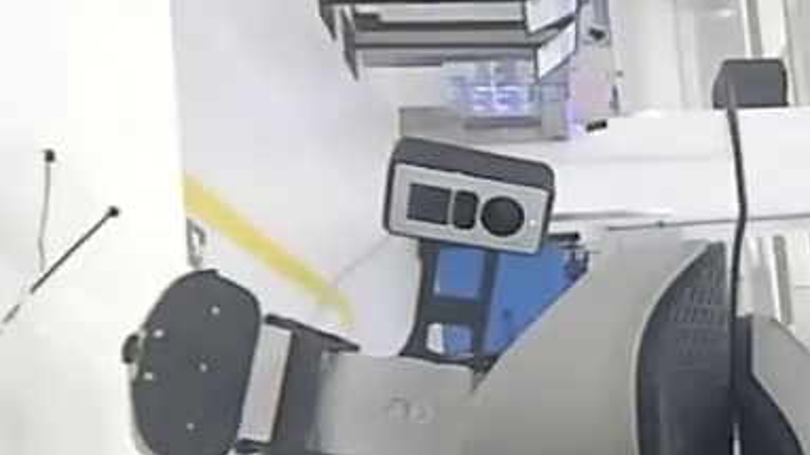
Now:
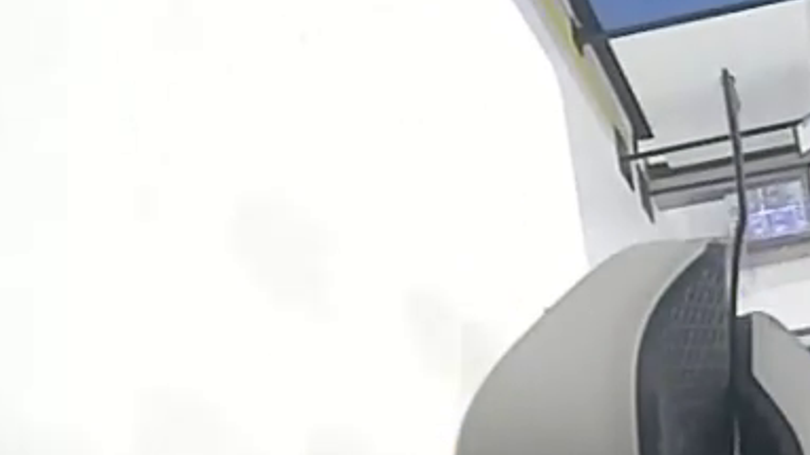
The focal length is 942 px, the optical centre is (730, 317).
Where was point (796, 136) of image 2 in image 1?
[524, 12]
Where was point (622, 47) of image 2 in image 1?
out of view
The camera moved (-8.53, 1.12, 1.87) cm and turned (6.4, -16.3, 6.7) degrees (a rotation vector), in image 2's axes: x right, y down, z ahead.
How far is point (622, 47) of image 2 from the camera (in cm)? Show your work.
Match in image 1: out of view, so can't triangulate
Depth by eye ≈ 387.3 cm
